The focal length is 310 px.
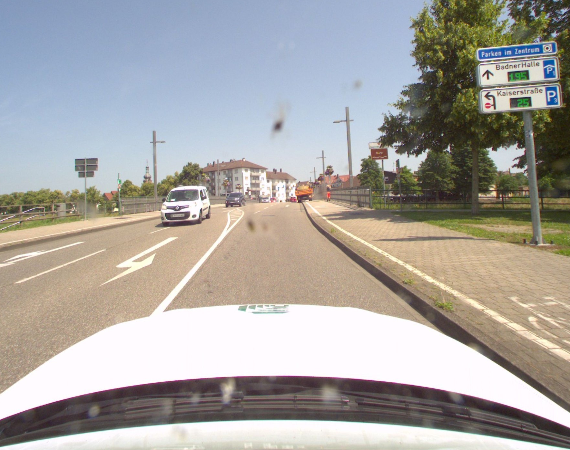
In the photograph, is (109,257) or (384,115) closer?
(109,257)

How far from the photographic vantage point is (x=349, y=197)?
76.8 feet

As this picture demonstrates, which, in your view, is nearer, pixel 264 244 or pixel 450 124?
pixel 264 244

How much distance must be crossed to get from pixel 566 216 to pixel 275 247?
11022 millimetres

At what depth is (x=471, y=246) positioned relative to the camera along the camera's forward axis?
6704 mm

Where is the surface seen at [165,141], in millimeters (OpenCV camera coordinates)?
(-10494, -7134, 25847)

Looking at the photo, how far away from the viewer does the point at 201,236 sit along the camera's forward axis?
9891mm

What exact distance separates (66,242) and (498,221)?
14110 mm

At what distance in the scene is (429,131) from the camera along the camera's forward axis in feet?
42.4

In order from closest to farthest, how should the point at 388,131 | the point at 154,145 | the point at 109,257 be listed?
the point at 109,257 → the point at 388,131 → the point at 154,145

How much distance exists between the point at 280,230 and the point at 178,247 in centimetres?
396

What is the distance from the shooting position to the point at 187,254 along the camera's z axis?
709 cm

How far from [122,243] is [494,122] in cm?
1172

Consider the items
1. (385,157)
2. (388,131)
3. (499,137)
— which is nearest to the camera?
(499,137)

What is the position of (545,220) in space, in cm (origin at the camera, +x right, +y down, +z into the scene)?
(834, -22, 1091)

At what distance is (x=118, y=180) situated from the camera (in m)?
21.1

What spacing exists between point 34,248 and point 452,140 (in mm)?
14900

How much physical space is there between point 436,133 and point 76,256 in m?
12.8

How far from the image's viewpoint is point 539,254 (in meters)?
5.78

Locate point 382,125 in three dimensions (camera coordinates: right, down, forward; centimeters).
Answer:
(412, -426, 1343)

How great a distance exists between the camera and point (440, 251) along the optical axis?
6.45m

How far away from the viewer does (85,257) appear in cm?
714
